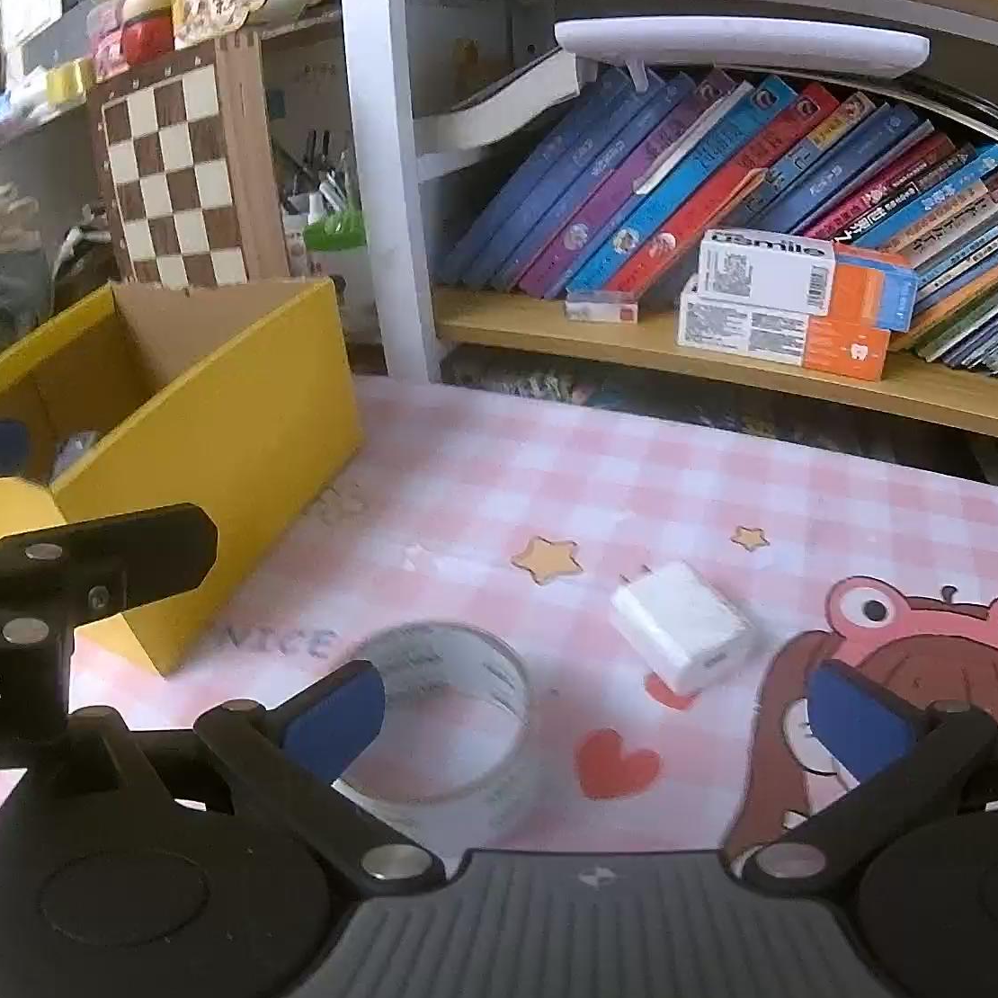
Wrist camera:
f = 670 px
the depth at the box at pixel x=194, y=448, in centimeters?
28.0

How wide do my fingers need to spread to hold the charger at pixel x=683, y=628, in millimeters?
62

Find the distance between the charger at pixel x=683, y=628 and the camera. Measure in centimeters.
27.7

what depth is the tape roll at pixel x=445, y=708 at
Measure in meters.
0.274

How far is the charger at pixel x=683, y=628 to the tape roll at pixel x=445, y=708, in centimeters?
10.7

